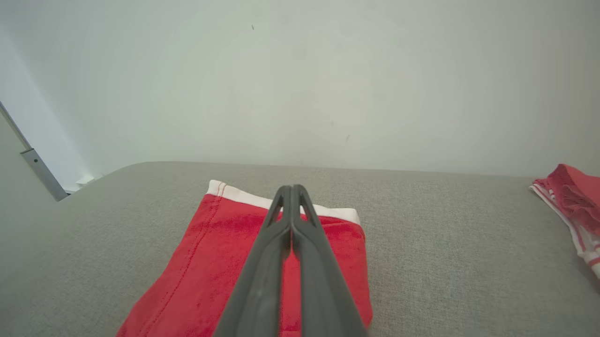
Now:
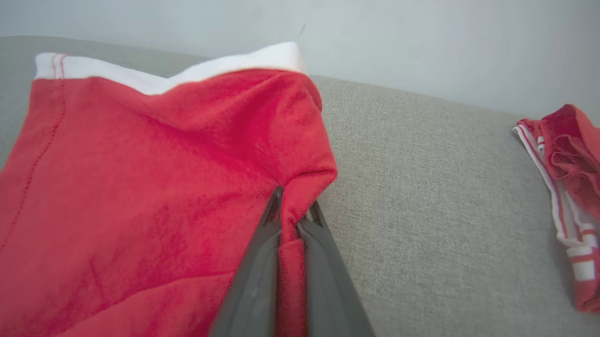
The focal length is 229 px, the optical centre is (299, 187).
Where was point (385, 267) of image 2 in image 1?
[452, 282]
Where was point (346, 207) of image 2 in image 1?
[415, 248]
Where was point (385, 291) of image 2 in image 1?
[456, 296]
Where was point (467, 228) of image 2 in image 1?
[506, 255]
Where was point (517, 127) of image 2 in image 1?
[532, 186]
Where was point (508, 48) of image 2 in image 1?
[512, 131]
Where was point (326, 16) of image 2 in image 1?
[366, 131]
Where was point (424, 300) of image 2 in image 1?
[485, 300]
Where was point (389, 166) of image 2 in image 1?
[438, 221]
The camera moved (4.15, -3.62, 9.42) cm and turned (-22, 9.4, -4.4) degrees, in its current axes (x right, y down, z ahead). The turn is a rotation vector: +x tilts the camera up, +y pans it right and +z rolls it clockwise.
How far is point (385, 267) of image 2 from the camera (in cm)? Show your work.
Match in image 1: (452, 282)
Lens distortion: small
Without the rotation = (452, 282) rotated by (22, -9.4, 4.4) degrees = (390, 194)
Shift in y = 194 − 267 = -73 px
Pixels from centre = 194 − 187 = 7 px
Depth = (focal length × move down − pixels from centre × move ahead) / shift = (229 × (-3.62) − 7 × 9.42) / (-73) = (-828.98 − 65.94) / (-73) = -894.92 / (-73) = 12.3 cm
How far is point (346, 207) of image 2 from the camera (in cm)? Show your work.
Match in image 1: (415, 248)
Lens distortion: small
Without the rotation = (415, 248) rotated by (22, -9.4, 4.4) degrees = (367, 164)
Shift in y = 164 − 207 = -43 px
Pixels from centre = 164 − 187 = -23 px
Depth = (focal length × move down − pixels from centre × move ahead) / shift = (229 × (-3.62) − (-23) × 9.42) / (-43) = (-828.98 − (-216.66)) / (-43) = -612.32 / (-43) = 14.2 cm
